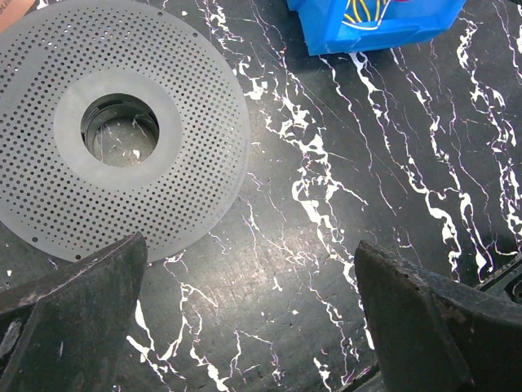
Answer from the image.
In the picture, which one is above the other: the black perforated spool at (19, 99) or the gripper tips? The black perforated spool at (19, 99)
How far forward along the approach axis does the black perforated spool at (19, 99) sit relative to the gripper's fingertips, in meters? 0.123 meters
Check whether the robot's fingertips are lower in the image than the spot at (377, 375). No
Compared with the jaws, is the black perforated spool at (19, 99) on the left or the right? Left
